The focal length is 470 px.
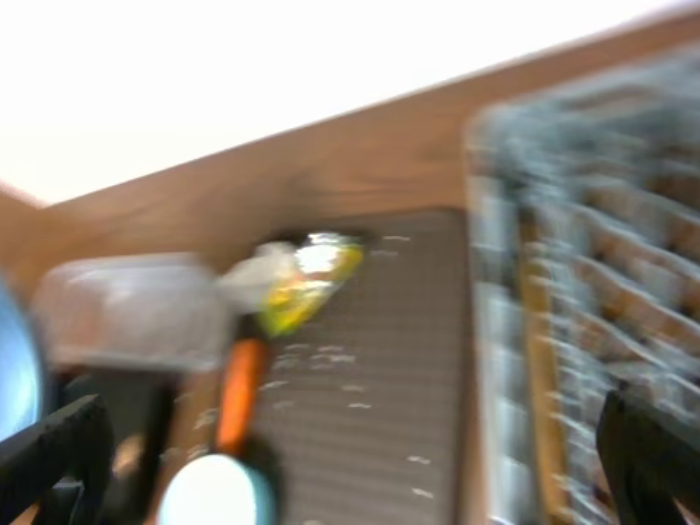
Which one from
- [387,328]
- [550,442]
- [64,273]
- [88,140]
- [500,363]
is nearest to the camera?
[500,363]

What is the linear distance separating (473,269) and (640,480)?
0.388 meters

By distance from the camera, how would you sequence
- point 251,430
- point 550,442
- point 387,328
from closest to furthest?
point 550,442, point 387,328, point 251,430

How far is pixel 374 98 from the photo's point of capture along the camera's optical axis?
631 millimetres

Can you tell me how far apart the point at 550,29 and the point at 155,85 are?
51.2 cm

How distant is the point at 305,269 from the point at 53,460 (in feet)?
1.592

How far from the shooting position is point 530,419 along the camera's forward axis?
360 millimetres

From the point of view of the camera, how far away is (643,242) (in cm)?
38.4

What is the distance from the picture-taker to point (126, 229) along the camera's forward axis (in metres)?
0.849

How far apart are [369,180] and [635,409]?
527mm

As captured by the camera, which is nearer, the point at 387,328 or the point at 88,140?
the point at 387,328

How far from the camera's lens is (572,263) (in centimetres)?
40.8

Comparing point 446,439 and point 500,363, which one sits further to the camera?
point 446,439

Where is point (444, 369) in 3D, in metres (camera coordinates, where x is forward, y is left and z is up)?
(0.444, -0.089, -0.101)

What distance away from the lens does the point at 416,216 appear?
0.527m

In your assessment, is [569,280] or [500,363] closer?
[500,363]

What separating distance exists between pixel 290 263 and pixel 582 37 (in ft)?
1.355

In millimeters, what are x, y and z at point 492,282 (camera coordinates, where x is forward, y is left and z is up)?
(354, -107, -15)

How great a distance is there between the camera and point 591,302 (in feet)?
1.291

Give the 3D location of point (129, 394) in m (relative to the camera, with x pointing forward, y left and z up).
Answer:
(0.665, 0.308, -0.184)

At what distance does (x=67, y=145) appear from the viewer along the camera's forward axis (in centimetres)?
82.6

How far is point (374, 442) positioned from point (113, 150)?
26.86 inches

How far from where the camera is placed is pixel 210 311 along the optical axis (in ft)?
2.050
